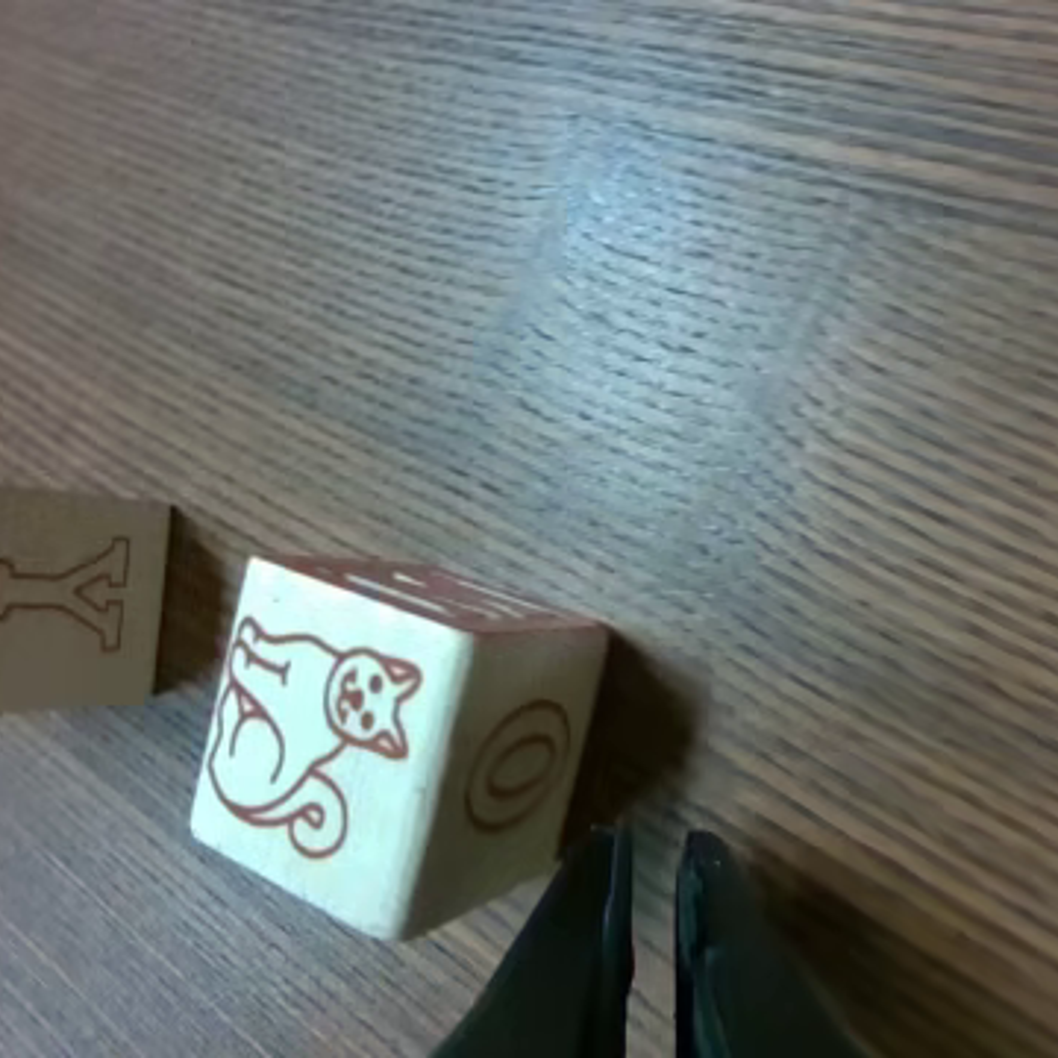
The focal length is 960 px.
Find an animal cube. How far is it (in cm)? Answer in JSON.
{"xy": [409, 680], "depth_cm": 8.8}
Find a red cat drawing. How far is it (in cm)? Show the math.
Location: (312, 700)
Endpoints: (284, 828), (334, 646)
Span in pixels = √((334 − 284)² + (828 − 646)²) = 189 px
Physical span ≈ 1.9 cm
Depth = focal length × physical span / span in pixels = 960 × 1.9 / 189 = 9.7 cm
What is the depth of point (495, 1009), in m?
0.06
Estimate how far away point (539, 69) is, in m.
0.12
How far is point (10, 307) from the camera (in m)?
0.17
